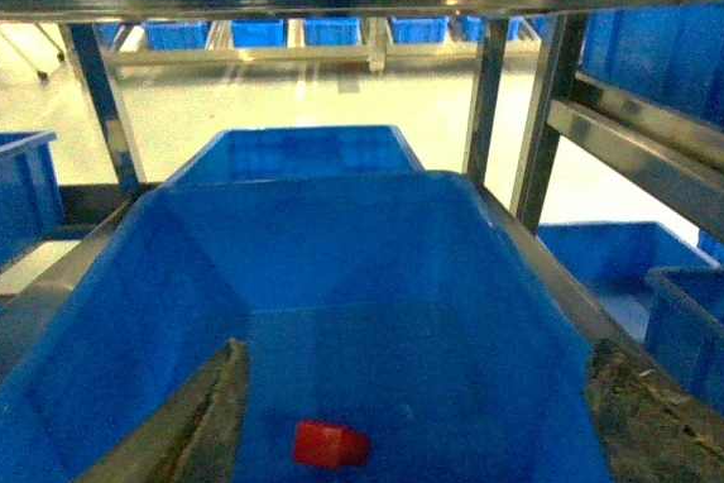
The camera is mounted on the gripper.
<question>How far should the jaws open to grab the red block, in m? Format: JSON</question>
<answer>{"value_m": 0.035}</answer>
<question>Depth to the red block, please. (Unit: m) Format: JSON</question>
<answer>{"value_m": 0.390}</answer>
